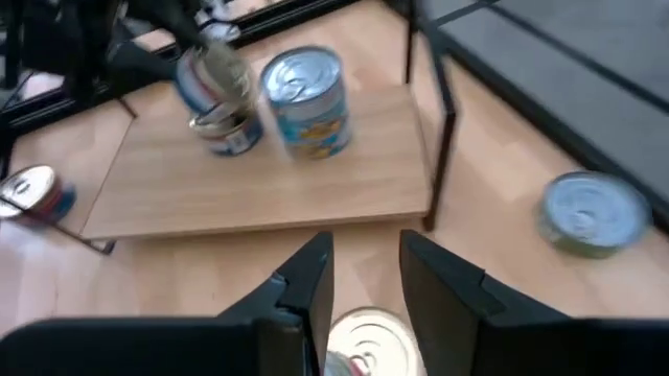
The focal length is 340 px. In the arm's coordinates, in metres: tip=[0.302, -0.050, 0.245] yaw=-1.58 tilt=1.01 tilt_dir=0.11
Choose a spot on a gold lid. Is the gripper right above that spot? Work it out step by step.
Gold lid: at (365, 339)
Where the gripper would land: (391, 362)
Gap right in the image ≈ -0.021 m
Gap up in the image ≈ 0.019 m
Image right, in the arm's axes = (cos(yaw), sin(yaw)) = (cos(-1.58), sin(-1.58)) = (-0.009, -1.000)
Image up, in the arm's axes = (-sin(yaw), cos(yaw)) = (1.000, -0.009)
Move = gap right × image right + gap up × image up = -0.021 × (-0.009, -1.000) + 0.019 × (1.000, -0.009) = (0.019, 0.021) m
Target = tip + move = (0.302, -0.050) + (0.019, 0.021) = (0.321, -0.029) m
Length of the move = √(0.019² + 0.021²) = 0.028 m
Lined up (within 0.02 m)? 0.028 ≥ 0.02, so no
